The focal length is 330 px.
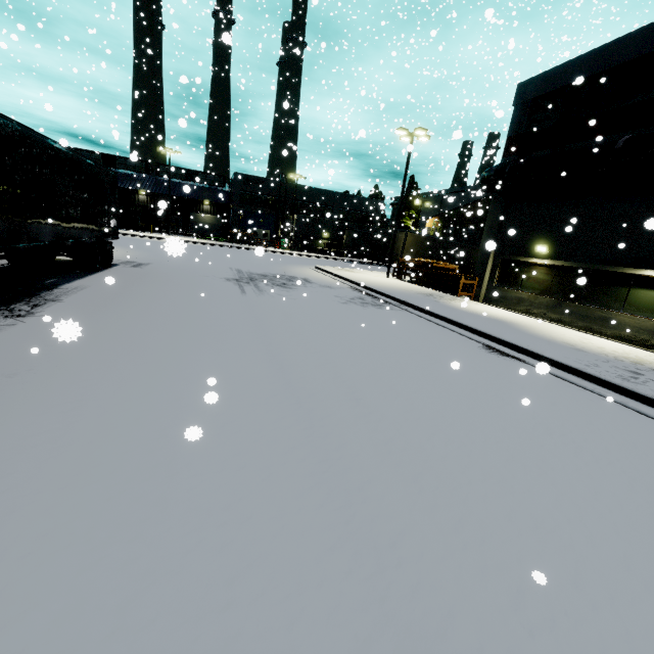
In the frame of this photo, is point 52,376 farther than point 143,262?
No

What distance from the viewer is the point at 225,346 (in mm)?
6637

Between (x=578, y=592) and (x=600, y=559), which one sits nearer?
(x=578, y=592)

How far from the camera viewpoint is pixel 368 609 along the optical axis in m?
2.19

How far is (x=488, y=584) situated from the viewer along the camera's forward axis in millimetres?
2465

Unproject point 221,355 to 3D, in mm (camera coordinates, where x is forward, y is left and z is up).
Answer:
(6160, 1992, -529)

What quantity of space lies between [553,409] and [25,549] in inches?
277

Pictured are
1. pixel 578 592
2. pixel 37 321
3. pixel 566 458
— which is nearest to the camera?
pixel 578 592

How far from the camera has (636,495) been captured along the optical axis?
3.74 meters

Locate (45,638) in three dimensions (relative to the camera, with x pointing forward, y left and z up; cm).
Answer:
(182, 157, -174)

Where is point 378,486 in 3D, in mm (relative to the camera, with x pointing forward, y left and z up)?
(3332, -526, -1630)

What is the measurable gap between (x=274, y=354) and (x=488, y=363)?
17.1 ft

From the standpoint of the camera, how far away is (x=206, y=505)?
2.83 metres

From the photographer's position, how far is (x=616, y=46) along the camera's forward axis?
12.5 metres

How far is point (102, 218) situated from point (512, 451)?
608 inches

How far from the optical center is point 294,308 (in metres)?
11.1

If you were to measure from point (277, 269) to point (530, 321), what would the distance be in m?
15.4

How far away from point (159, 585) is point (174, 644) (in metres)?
0.39

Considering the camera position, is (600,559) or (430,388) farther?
(430,388)

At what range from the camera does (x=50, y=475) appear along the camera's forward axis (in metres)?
2.90

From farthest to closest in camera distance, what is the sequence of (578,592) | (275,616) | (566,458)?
(566,458)
(578,592)
(275,616)

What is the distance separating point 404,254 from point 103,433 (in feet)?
96.0

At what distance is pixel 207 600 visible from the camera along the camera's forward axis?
2.12 metres
